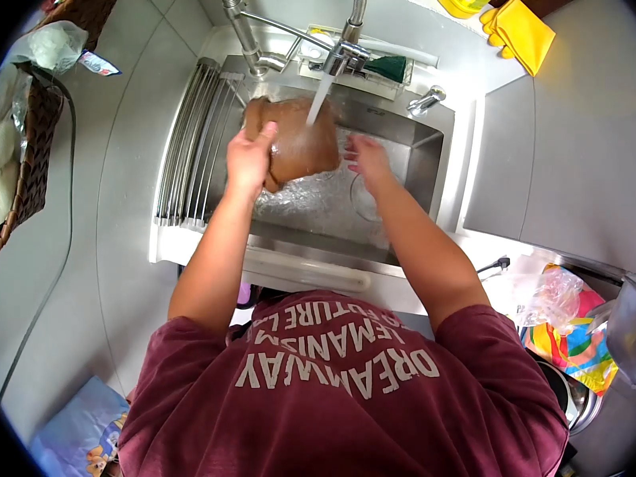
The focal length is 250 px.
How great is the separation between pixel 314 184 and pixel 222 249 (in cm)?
44.6

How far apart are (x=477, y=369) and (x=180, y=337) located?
12.75 inches

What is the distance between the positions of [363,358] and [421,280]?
143 millimetres

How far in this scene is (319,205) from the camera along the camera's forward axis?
0.705 m

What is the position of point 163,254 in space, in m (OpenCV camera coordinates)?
(-0.387, 0.039, 0.522)

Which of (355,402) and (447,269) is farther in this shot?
(447,269)

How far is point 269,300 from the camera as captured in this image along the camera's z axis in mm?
532

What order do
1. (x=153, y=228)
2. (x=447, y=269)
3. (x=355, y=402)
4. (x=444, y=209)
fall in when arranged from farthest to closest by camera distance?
(x=444, y=209), (x=153, y=228), (x=447, y=269), (x=355, y=402)

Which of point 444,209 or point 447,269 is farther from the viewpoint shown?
point 444,209

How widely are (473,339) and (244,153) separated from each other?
1.185 feet

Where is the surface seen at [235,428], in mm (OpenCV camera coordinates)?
(-66, 144, 137)

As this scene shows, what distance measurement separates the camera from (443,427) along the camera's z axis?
12.4 cm

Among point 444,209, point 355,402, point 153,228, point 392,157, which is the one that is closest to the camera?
point 355,402

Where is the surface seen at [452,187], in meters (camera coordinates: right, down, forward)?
(0.318, -0.123, 0.512)

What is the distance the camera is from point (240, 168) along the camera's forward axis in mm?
313

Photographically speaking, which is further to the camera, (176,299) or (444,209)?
(444,209)

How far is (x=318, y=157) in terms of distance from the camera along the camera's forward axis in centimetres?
37.3

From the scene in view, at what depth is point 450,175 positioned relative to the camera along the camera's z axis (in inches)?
20.00

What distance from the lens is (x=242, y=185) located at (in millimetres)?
314

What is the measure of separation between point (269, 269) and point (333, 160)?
277 millimetres

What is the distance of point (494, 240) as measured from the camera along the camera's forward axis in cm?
59.3

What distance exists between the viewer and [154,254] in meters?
0.475

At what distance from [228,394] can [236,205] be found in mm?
231
